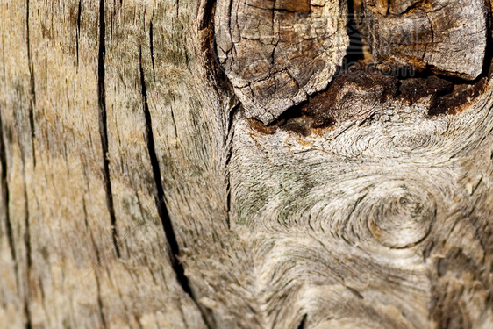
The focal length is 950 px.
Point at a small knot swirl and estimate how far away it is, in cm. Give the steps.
Position in the image: (396, 215)
Edge pixels: (353, 214), (435, 215)
Size in the image = sqrt((435 - 353)^2 + (215 - 214)^2) = 82 px
True size ≈ 1.1 cm
Distance = focal length * true size / size in the image = 950 * 1.1 / 82 = 12.7 cm
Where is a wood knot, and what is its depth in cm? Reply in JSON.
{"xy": [348, 3], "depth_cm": 13.3}
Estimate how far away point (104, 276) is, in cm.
13.4
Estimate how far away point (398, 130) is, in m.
0.133
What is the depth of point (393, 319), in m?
0.133
